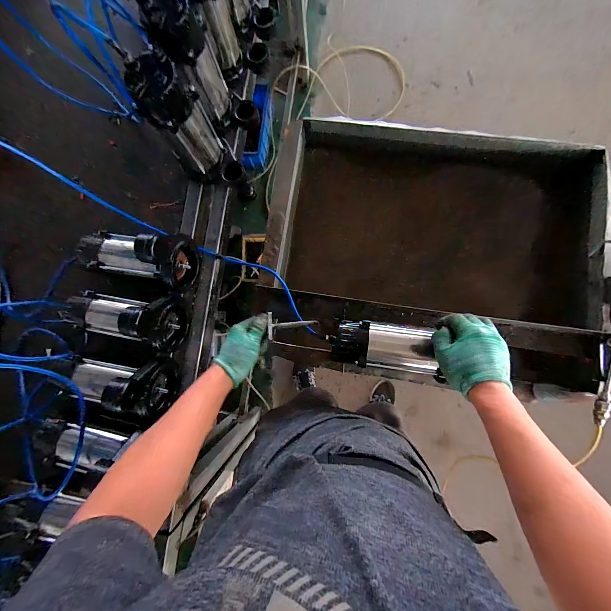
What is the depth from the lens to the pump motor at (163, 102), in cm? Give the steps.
Edges: (116, 47), (218, 167)
Real size across the line of sight ≈ 31.3 cm
Size in the image = √((218 − 116)² + (167 − 47)²) = 157 px
Focal length ≈ 270 px
Distance = focal length × real size ÷ size in the image = 270 × 31.3 ÷ 157 = 53.8 cm
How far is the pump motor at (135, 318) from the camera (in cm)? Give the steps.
Edges: (69, 316), (188, 324)
Real size across the line of sight ≈ 24.6 cm
Size in the image = √((188 − 69)² + (324 − 316)²) = 119 px
Distance = focal length × real size ÷ size in the image = 270 × 24.6 ÷ 119 = 55.8 cm
